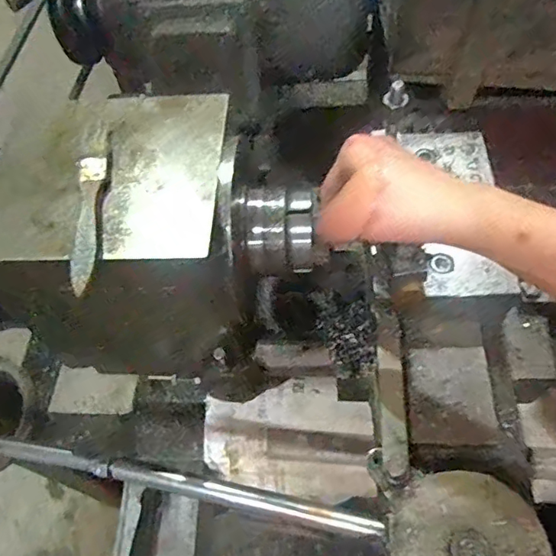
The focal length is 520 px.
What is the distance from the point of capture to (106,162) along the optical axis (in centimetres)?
37.4

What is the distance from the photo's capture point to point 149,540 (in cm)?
55.5

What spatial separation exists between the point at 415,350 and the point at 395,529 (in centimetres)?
13.8

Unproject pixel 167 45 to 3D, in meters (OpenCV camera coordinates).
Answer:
(-0.116, -0.243, 0.547)

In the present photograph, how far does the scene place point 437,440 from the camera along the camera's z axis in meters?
0.393

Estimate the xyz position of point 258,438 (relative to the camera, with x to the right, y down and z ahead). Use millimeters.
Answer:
(-20, 168, 547)

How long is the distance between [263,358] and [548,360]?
0.244 metres

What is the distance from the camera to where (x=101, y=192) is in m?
0.359

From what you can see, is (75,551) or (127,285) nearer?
(127,285)

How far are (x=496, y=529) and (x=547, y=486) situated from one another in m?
0.210

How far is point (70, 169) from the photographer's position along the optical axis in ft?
1.196

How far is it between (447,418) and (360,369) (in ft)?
0.266

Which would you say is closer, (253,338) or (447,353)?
(447,353)

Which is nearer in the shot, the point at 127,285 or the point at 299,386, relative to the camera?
the point at 127,285

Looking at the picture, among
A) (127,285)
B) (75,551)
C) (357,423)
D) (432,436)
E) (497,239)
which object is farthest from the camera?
(75,551)

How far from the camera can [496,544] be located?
34.3 cm

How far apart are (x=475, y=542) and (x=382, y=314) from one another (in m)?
0.173

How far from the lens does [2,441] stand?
0.441 metres

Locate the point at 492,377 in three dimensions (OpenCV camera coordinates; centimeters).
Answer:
(17.3, 8.0, 42.1)

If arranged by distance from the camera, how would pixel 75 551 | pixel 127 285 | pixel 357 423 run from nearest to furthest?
1. pixel 127 285
2. pixel 357 423
3. pixel 75 551

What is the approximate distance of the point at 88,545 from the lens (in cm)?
124.7

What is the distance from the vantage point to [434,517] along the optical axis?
1.173 ft

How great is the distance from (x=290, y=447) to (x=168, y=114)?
1.154 ft
